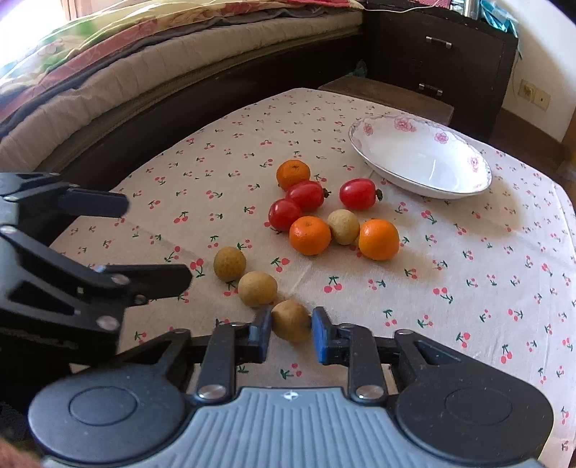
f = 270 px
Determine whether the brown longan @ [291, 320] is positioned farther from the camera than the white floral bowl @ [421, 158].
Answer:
no
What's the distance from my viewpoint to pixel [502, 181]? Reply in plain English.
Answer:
It's roughly 28.9 cm from the lens.
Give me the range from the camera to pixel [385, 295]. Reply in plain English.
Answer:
Looks like 19.6 cm.
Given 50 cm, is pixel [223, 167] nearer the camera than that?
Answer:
yes
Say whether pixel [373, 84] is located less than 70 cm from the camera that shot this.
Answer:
yes
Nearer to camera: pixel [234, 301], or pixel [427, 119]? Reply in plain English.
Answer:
Pixel [234, 301].
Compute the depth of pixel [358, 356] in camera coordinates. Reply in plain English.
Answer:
That's 7.5 cm.
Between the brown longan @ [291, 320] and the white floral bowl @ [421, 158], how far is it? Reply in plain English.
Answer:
I'd say 28.5 cm.
